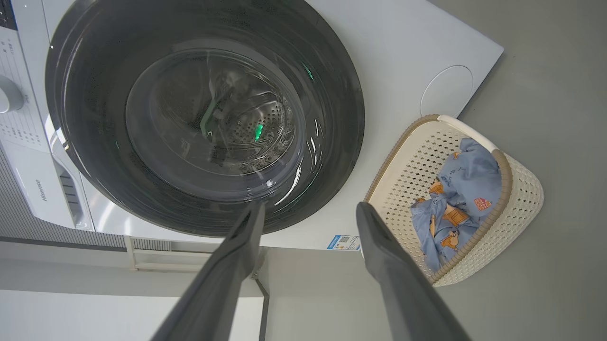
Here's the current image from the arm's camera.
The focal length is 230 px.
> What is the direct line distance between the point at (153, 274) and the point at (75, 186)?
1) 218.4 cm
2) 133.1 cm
2) 133.1 cm
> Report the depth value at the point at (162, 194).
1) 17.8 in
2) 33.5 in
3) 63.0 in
1) 17.8 in
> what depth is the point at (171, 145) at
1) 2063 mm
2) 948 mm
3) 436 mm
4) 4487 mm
3) 436 mm
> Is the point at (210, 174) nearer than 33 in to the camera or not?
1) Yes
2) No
1) Yes
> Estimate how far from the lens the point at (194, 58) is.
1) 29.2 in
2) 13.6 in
2) 13.6 in
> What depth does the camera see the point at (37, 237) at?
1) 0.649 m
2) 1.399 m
2) 1.399 m
